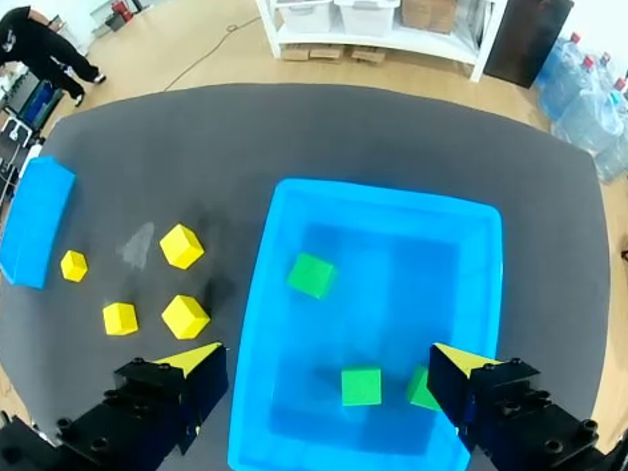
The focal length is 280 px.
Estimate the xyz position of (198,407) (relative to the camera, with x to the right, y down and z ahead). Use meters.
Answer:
(-0.039, 0.054, 0.073)

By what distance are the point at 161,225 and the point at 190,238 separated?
70 mm

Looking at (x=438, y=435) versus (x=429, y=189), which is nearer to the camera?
(x=438, y=435)

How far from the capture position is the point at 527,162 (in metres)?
0.250

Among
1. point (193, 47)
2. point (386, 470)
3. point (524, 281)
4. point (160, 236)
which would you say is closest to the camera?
point (386, 470)

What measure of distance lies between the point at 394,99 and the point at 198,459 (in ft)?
1.545

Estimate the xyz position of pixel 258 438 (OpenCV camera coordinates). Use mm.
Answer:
(-52, 172, 192)

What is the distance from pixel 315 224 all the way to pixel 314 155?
0.082 m

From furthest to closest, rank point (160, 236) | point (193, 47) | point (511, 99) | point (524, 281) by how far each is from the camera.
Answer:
point (193, 47), point (511, 99), point (160, 236), point (524, 281)

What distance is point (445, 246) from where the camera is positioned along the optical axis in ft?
0.775

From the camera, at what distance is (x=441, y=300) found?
0.224m

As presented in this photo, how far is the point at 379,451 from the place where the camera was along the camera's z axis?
191mm

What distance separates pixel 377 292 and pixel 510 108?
140.0 cm

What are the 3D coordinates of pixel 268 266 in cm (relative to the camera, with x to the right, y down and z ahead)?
(-3.2, 2.1, 19.4)

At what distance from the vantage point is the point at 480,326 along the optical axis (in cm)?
16.5

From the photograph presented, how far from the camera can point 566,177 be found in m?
0.236

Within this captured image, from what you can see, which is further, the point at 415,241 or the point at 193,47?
the point at 193,47

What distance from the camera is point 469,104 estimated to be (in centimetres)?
108.6

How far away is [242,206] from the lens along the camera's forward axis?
11.38 inches

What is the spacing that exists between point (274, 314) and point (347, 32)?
1436 mm

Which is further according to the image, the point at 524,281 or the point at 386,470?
the point at 524,281

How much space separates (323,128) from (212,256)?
184mm

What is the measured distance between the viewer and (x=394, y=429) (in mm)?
196
